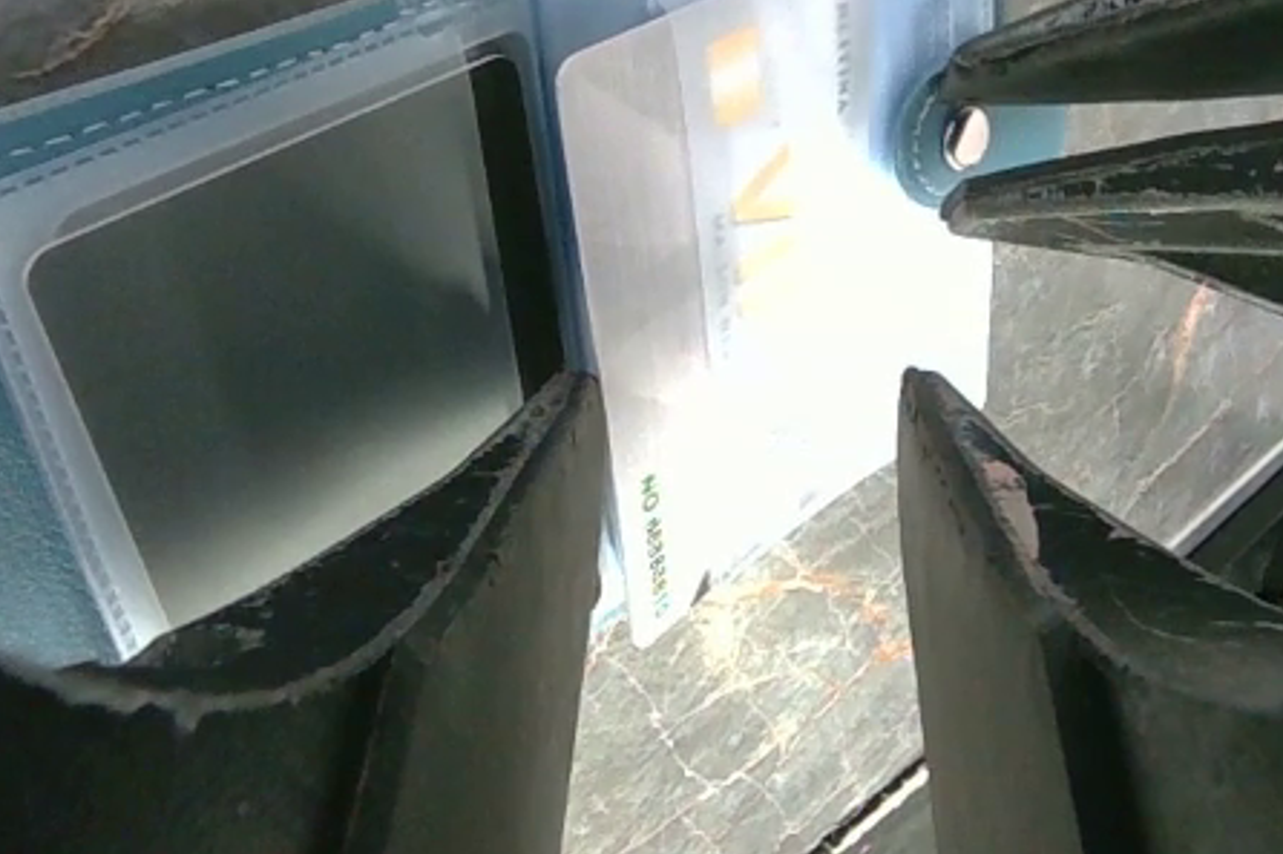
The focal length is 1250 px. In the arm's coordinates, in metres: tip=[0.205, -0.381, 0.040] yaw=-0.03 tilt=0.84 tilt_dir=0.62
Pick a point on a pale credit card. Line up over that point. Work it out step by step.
Pale credit card: at (781, 283)
Going straight down, the gripper lands at: (659, 350)
Gap right in the image ≈ 0.022 m
Gap up in the image ≈ 0.003 m
Image right, in the arm's axes = (cos(yaw), sin(yaw)) = (cos(-0.03), sin(-0.03)) = (1.000, -0.030)
Image up, in the arm's axes = (-sin(yaw), cos(yaw)) = (0.030, 1.000)
Move = gap right · image right + gap up · image up = 0.022 · (1.000, -0.030) + 0.003 · (0.030, 1.000) = (0.022, 0.002) m
New position = tip + move = (0.205, -0.381) + (0.022, 0.002) = (0.227, -0.379) m
Length of the move = √(0.022² + 0.002²) = 0.022 m
Lined up already (within 0.02 m)? 0.022 ≥ 0.02, so no
